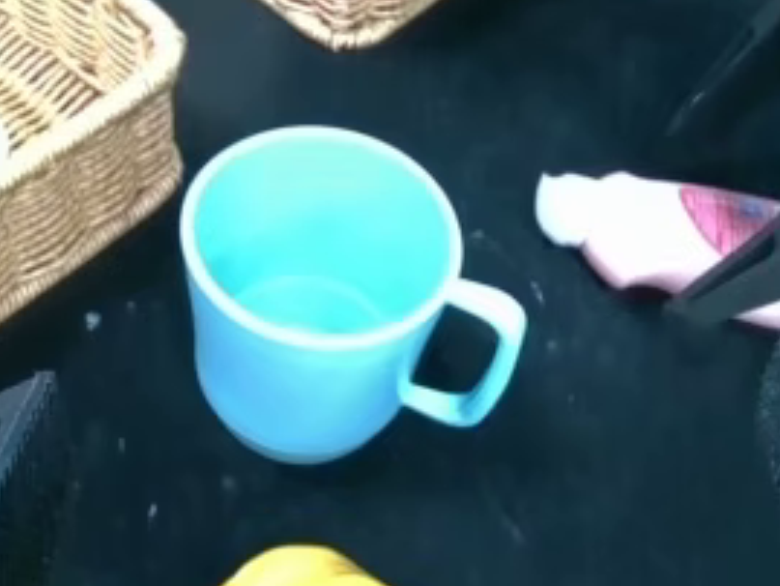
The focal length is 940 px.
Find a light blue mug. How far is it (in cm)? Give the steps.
Location: (320, 224)
Edge pixels: (308, 127), (382, 426)
Size in pixels = sqrt((382 - 308)**2 + (426 - 127)**2) = 308 px
Physical size ~ 9.7 cm
Distance = focal length * physical size / size in pixels = 940 * 9.7 / 308 = 29.6 cm
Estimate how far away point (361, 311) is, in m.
0.340
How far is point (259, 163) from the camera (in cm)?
28.2
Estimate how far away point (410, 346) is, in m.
0.271
